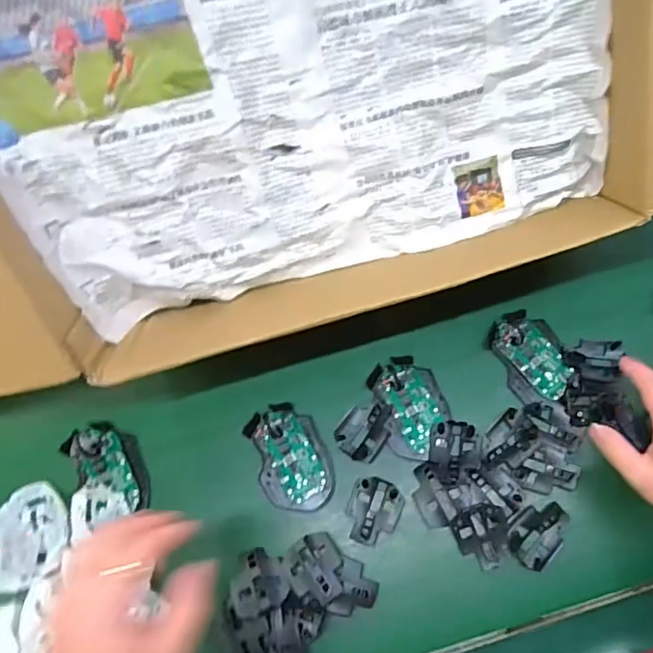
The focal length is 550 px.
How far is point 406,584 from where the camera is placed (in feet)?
1.69

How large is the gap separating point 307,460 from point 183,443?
0.15 metres

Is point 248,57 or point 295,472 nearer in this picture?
point 248,57

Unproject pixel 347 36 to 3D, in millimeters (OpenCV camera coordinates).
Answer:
(22, -232, 485)

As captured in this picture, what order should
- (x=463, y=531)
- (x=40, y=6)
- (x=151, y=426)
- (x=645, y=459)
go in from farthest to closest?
1. (x=151, y=426)
2. (x=463, y=531)
3. (x=40, y=6)
4. (x=645, y=459)

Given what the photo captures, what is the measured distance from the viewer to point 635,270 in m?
0.61

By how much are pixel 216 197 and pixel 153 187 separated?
0.166 ft

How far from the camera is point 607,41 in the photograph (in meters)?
0.45

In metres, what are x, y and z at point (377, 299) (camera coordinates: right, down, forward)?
(0.047, -0.021, 0.485)

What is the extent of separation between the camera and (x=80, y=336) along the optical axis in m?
0.49

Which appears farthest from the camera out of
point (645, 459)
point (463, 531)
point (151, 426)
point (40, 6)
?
point (151, 426)

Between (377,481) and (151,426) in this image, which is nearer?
(377,481)

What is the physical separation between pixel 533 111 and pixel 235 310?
0.33 metres

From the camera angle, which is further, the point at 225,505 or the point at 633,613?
the point at 225,505

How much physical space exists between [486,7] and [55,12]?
1.061 ft

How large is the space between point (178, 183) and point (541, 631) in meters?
0.53

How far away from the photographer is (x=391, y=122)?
1.674 feet

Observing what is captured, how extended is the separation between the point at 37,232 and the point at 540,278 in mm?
516

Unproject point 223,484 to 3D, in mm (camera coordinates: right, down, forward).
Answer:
(-119, 190, 653)

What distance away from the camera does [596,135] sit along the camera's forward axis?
0.50 m

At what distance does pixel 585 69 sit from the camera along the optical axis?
478 mm

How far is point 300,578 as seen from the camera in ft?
1.68

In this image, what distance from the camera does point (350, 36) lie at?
48.5 centimetres
